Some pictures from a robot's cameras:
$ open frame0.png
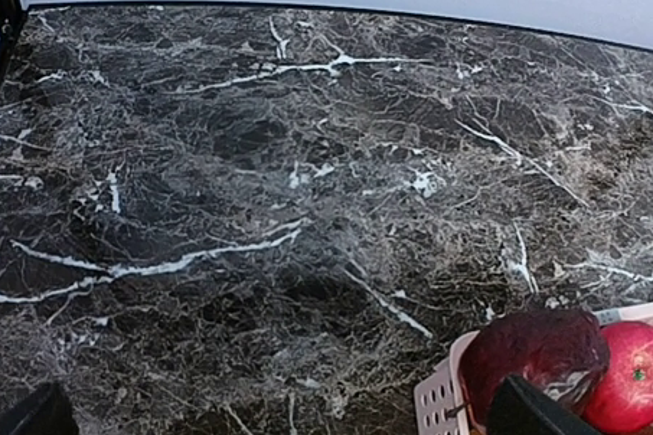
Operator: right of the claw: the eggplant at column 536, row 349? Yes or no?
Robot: yes
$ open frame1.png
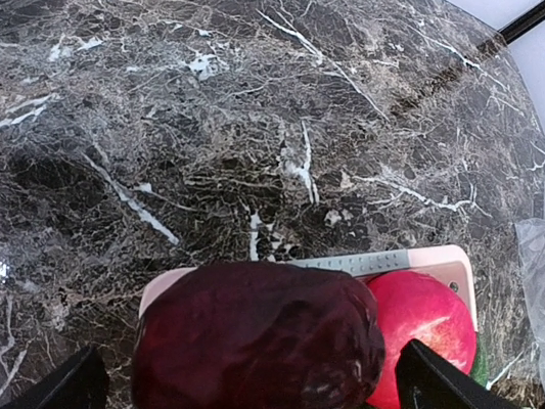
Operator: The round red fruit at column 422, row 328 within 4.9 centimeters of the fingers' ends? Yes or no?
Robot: no
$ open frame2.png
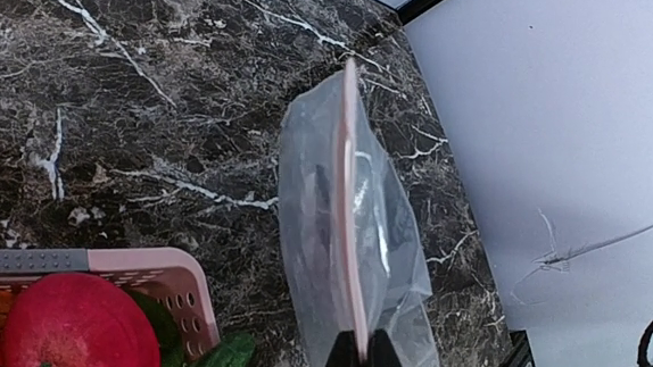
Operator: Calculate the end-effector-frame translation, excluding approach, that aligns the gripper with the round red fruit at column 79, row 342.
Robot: 10.7 centimeters left; 2.8 centimeters down
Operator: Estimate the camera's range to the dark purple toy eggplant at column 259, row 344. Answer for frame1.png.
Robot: around 8.4 centimeters
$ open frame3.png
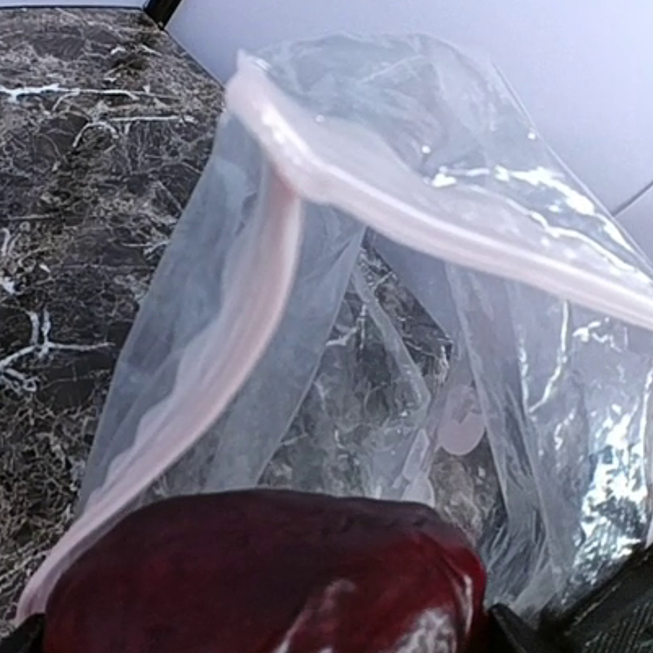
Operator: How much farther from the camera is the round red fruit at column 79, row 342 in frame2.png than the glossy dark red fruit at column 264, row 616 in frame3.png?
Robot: 4.4 centimeters
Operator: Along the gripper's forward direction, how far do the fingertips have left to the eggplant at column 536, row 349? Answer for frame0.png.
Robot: around 8.5 centimeters
